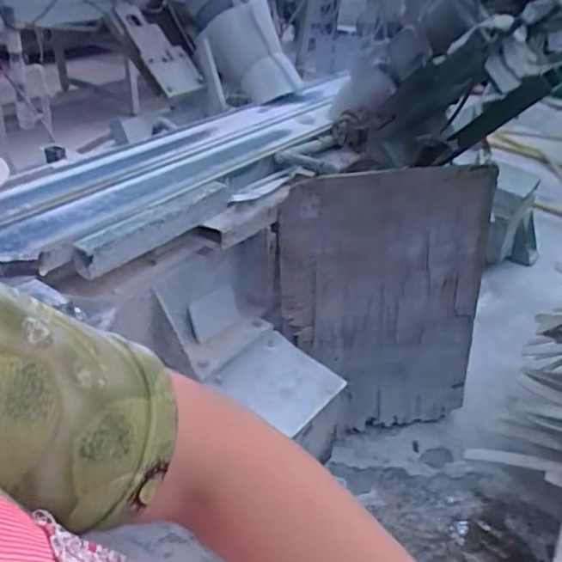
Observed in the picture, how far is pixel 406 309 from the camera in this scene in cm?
155.6

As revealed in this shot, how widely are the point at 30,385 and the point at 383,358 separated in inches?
57.78

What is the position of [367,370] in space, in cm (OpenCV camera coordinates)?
(24.3, 25.3, 161.0)

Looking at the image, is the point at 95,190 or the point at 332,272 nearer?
the point at 95,190

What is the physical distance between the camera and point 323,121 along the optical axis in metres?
1.691

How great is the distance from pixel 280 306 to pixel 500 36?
79.0 cm

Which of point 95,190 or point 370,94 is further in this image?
point 370,94

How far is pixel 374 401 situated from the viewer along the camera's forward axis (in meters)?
1.659

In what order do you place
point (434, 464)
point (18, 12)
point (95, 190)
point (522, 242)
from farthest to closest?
point (522, 242), point (18, 12), point (434, 464), point (95, 190)

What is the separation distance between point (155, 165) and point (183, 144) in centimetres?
18.2

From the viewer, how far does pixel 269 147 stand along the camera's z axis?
152.7 cm

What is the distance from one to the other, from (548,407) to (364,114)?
3.003 feet

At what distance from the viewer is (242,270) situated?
137.3cm

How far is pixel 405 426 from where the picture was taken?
1699 mm

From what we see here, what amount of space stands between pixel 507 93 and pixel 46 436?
1.361 meters

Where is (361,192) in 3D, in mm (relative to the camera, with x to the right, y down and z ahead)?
(193, -214, 1372)

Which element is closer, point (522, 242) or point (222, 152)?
point (222, 152)

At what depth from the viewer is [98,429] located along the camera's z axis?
0.713 feet

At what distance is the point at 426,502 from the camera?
1.481 meters

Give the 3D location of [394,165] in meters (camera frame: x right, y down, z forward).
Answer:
(0.287, -0.294, 1.451)

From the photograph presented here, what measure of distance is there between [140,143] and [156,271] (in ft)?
1.650

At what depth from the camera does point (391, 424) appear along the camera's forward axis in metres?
1.691

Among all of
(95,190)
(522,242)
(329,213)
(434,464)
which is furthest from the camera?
(522,242)
